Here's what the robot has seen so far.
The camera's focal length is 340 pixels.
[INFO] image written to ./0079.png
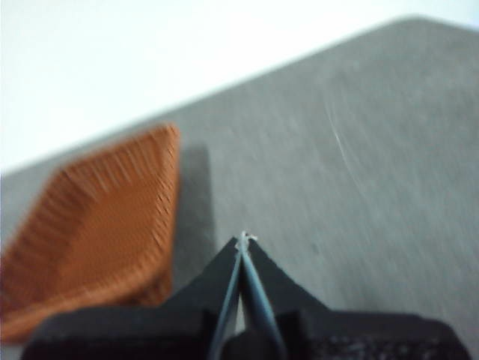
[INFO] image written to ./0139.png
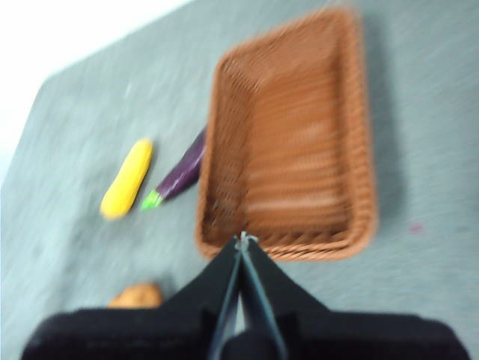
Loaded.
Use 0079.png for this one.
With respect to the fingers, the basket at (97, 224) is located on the left.
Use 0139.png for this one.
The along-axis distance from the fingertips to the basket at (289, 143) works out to 30.6 cm.
